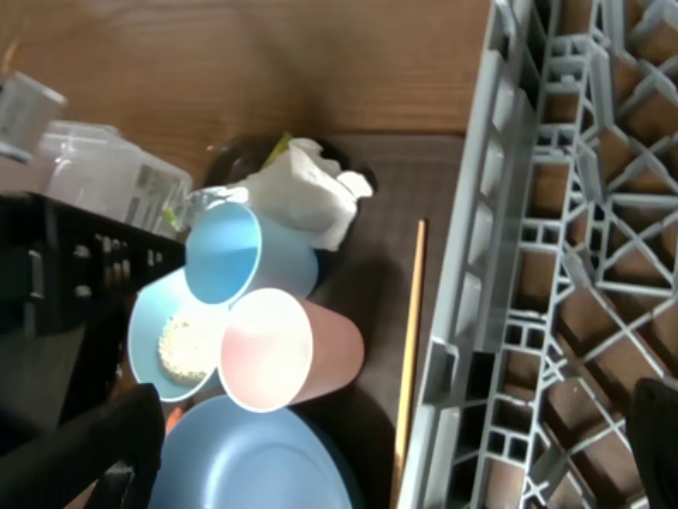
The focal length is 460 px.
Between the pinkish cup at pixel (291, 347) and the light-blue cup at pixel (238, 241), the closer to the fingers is the pinkish cup.
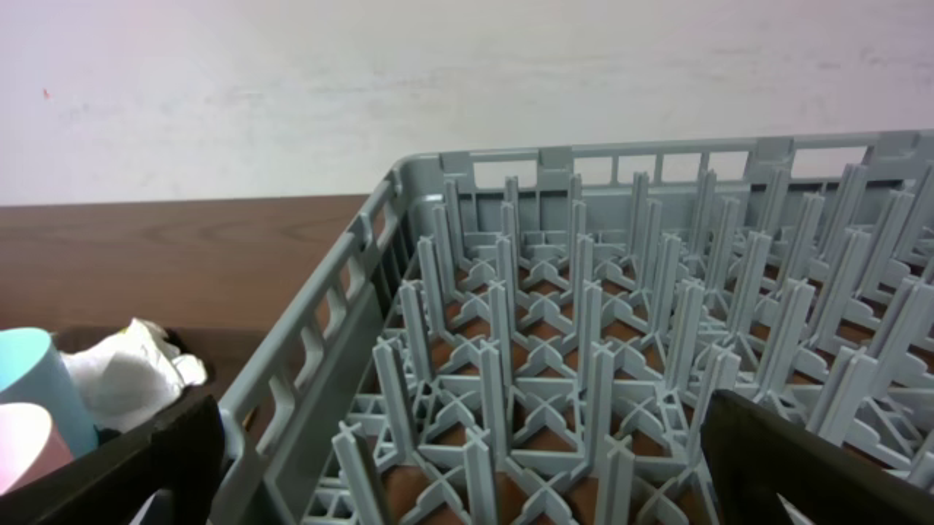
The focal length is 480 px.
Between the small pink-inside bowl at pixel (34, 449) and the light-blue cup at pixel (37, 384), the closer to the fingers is the small pink-inside bowl.
